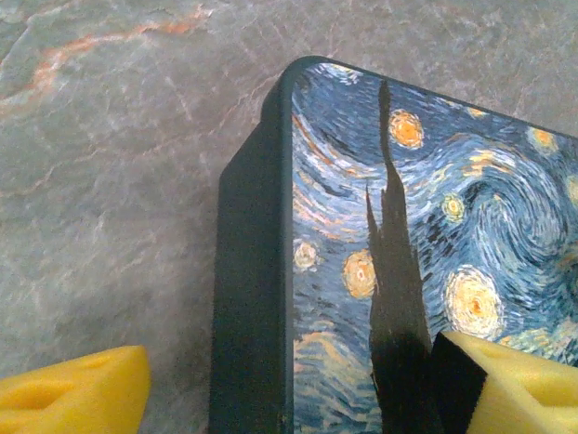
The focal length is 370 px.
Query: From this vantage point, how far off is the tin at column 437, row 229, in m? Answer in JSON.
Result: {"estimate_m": 0.104}
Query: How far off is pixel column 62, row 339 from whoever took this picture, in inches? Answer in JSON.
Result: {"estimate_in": 4.8}
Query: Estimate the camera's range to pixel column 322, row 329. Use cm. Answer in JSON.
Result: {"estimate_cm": 8.4}
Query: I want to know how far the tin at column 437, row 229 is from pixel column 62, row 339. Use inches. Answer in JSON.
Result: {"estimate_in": 5.0}
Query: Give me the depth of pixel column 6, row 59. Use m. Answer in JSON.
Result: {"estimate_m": 0.135}
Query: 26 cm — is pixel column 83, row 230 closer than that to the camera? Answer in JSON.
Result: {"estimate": true}
